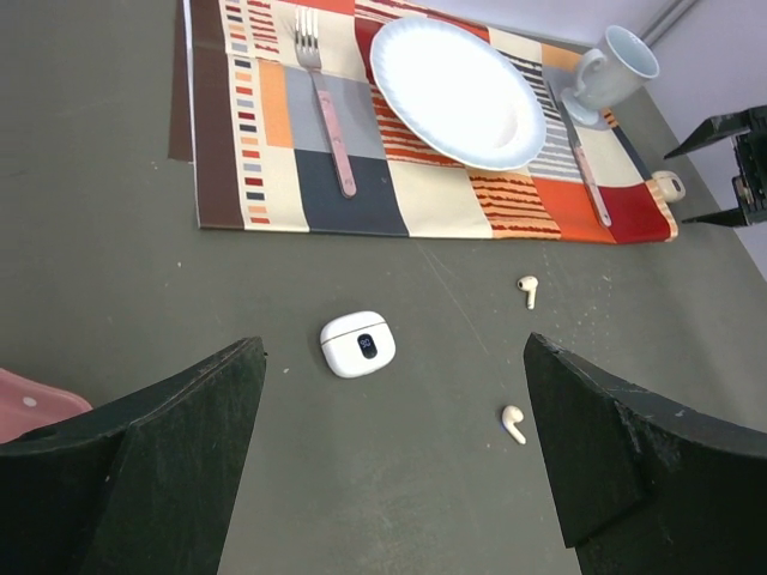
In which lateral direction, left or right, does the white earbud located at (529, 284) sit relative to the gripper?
Right
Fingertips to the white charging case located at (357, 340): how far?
19 cm
